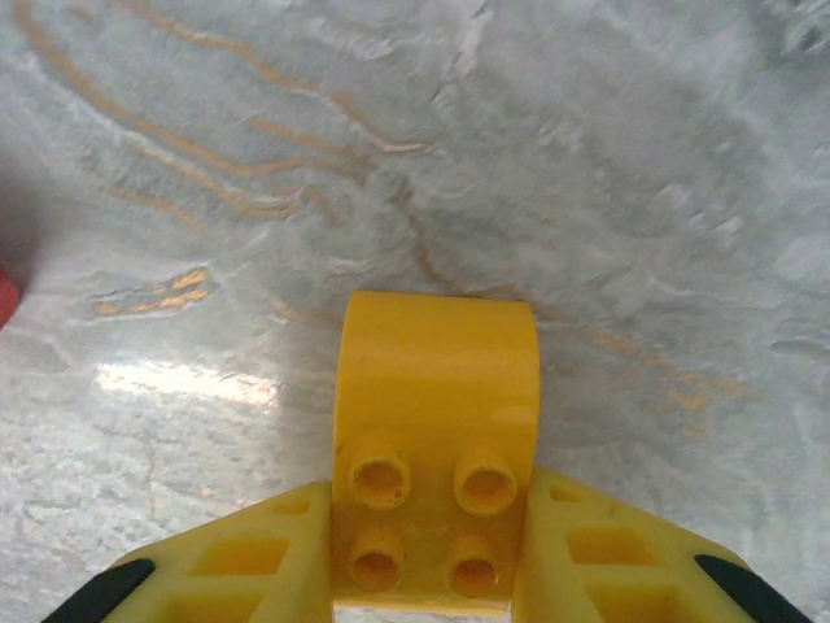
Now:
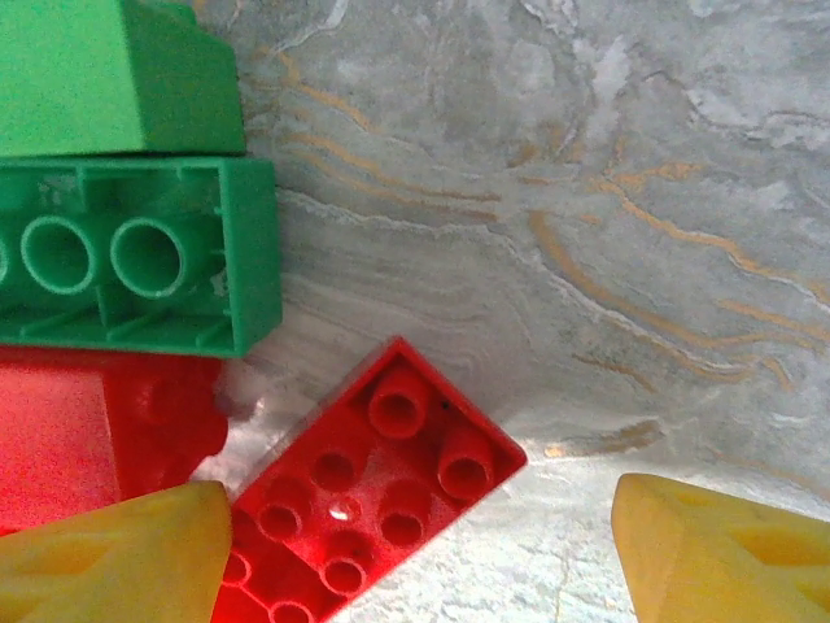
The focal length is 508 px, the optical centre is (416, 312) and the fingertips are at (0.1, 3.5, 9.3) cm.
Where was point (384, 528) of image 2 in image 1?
out of view
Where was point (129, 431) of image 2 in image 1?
out of view
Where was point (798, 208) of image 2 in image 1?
[308, 7]
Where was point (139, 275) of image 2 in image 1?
out of view
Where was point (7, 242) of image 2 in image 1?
out of view
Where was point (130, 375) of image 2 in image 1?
out of view
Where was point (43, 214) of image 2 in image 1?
out of view
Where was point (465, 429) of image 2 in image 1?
out of view
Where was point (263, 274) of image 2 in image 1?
out of view
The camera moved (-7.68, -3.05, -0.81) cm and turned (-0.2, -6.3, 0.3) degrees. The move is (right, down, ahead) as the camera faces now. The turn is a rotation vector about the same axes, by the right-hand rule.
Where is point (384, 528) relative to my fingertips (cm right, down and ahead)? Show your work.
Same point in image 1: out of view, so can't triangulate
Depth by eye ~ 9.0 cm
Right of the camera = (x - centre x) * depth / focal length = (384 - 416) * 9.0 / 508 = -0.6 cm
Down from the camera = (y - centre y) * depth / focal length = (528 - 312) * 9.0 / 508 = 3.8 cm
From the fingertips = (right, down, depth) - fingertips = (-0.6, 3.8, 9.0) - (0.1, 3.5, 9.3) = (-0.7, 0.3, -0.3) cm
Is that point where the fingertips would close? yes
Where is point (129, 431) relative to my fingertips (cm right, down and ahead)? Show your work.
Same point in image 1: out of view, so can't triangulate
Depth by eye ~ 8.4 cm
Right of the camera = (x - centre x) * depth / focal length = (129 - 416) * 8.4 / 508 = -4.7 cm
Down from the camera = (y - centre y) * depth / focal length = (431 - 312) * 8.4 / 508 = 2.0 cm
From the fingertips = (right, down, depth) - fingertips = (-4.7, 2.0, 8.4) - (0.1, 3.5, 9.3) = (-4.8, -1.5, -0.9) cm
Is that point where the fingertips would close? no
